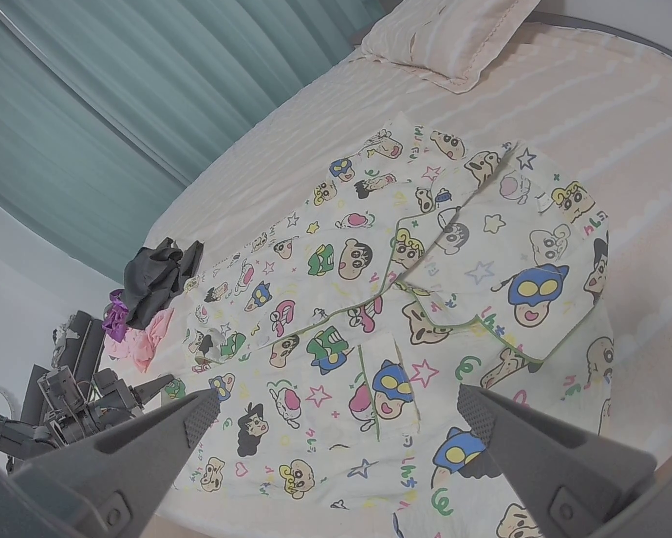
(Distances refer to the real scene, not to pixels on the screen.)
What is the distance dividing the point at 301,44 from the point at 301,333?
156.6cm

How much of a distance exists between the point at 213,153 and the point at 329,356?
170.2cm

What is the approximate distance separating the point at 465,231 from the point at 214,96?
1.626 meters

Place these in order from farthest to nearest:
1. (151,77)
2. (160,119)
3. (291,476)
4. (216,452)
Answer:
1. (160,119)
2. (151,77)
3. (216,452)
4. (291,476)

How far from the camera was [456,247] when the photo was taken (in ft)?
0.796

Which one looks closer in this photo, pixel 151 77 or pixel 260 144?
pixel 260 144

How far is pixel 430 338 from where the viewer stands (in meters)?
0.205

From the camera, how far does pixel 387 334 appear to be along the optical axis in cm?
23.3

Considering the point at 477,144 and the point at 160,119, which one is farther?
the point at 160,119

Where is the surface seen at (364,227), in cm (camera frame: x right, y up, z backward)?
(3.6, 5.4, -32.0)

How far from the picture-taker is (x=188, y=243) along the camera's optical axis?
2.379 ft

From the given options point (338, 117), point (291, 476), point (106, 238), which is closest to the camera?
point (291, 476)

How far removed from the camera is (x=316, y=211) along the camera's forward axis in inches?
15.36

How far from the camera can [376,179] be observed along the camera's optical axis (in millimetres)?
347

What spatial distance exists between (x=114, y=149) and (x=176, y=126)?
0.505 meters

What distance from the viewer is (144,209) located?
1647 mm

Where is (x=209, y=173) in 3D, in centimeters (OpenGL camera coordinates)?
(-64.3, 48.6, -114.6)

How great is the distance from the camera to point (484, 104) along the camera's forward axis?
32.4 centimetres

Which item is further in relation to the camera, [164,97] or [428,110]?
[164,97]

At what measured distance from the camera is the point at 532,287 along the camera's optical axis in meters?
0.157

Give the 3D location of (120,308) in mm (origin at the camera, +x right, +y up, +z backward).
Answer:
(-654, -119, -608)

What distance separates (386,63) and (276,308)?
2.462 feet

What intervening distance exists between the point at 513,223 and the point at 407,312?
13.5 cm
